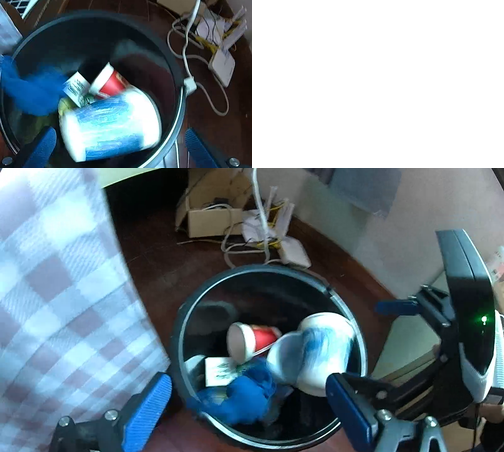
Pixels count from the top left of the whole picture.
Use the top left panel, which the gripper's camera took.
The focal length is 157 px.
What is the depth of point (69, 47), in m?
0.272
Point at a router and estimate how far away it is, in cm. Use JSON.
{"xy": [221, 63], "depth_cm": 47.4}
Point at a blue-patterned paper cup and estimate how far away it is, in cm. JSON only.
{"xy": [110, 131], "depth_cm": 13.2}
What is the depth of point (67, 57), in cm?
29.8
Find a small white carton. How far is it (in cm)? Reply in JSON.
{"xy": [76, 87], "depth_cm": 33.4}
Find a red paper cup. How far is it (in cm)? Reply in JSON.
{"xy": [109, 83], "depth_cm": 28.4}
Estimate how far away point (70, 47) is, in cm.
27.4
